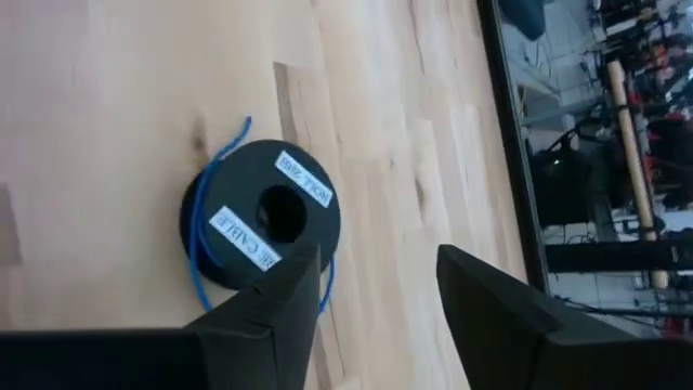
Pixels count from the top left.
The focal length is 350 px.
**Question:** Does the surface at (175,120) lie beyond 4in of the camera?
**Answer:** yes

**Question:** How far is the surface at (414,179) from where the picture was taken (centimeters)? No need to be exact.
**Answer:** 30cm

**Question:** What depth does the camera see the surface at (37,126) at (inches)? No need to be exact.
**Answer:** 5in

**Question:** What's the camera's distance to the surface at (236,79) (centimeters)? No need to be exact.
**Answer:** 19cm

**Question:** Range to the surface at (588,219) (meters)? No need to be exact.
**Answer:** 2.05m

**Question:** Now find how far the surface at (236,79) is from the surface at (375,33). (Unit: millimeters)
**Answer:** 149mm

